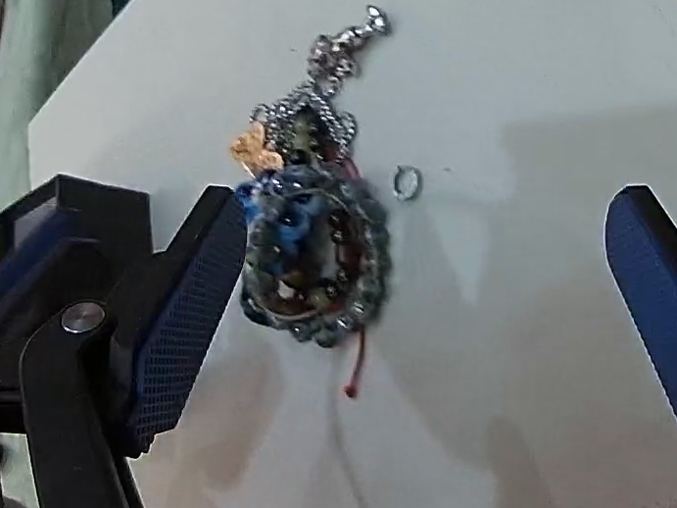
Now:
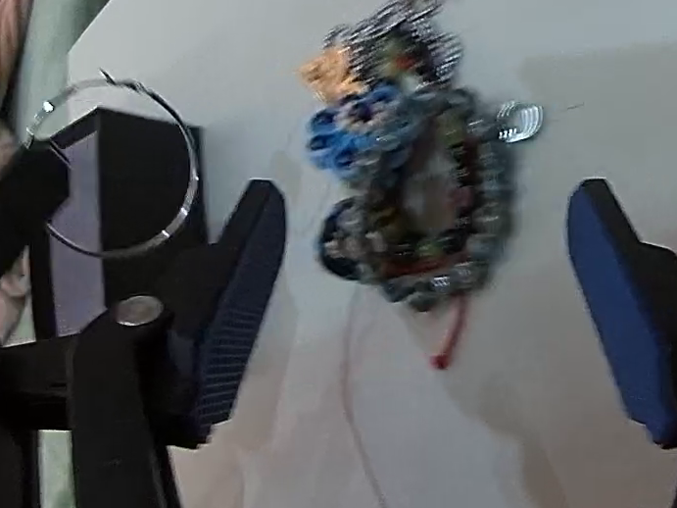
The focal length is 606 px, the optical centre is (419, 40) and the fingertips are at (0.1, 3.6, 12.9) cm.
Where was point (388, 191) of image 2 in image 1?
[289, 248]
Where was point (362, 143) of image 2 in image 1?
[270, 207]
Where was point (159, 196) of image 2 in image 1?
[113, 255]
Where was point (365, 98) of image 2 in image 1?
[278, 171]
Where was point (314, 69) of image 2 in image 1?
[240, 143]
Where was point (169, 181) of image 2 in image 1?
[121, 243]
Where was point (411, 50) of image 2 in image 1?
[315, 127]
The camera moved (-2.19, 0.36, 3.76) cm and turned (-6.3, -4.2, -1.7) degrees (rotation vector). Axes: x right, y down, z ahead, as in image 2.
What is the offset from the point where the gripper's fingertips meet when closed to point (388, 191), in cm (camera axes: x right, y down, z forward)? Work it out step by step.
In image 1: (289, 248)
Lens distortion: too large to triangulate
Depth by eye ≈ 19.2 cm
Right of the camera = (x − centre x) × depth / focal length = (388 − 419) × 19.2 / 606 = -1.0 cm
Down from the camera = (y − centre y) × depth / focal length = (191 − 40) × 19.2 / 606 = 4.8 cm
From the fingertips = (right, down, depth) − fingertips = (-1.0, 4.8, 19.2) − (0.1, 3.6, 12.9) = (-1.1, 1.2, 6.3) cm
Between the fingers? no
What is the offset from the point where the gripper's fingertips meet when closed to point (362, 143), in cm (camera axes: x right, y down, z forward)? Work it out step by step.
In image 1: (270, 207)
Lens distortion: too large to triangulate
Depth by eye ≈ 18.8 cm
Right of the camera = (x − centre x) × depth / focal length = (362 − 419) × 18.8 / 606 = -1.8 cm
Down from the camera = (y − centre y) × depth / focal length = (143 − 40) × 18.8 / 606 = 3.2 cm
From the fingertips = (right, down, depth) − fingertips = (-1.8, 3.2, 18.8) − (0.1, 3.6, 12.9) = (-1.9, -0.4, 5.9) cm
Between the fingers? no
